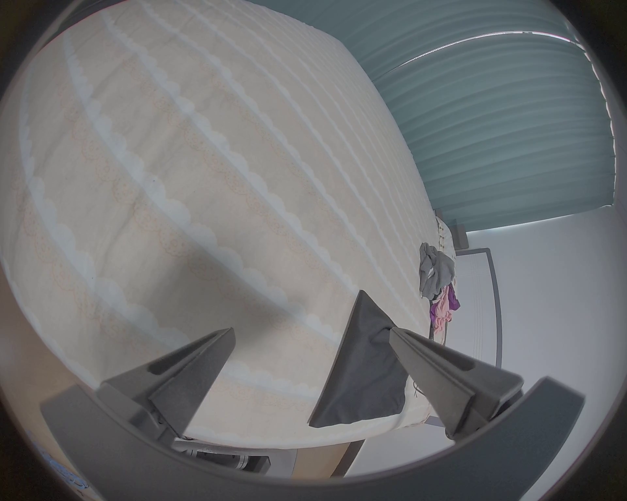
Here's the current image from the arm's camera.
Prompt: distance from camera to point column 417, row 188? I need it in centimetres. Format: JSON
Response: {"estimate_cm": 81.1}

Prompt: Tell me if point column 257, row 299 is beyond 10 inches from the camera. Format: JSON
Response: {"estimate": false}

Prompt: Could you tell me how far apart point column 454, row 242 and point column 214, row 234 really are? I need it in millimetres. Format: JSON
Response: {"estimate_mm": 1957}

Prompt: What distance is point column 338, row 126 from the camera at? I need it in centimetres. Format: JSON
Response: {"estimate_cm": 29.1}

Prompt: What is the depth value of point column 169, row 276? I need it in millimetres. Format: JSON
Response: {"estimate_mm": 99}

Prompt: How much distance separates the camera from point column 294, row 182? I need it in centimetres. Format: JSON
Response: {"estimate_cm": 19.4}

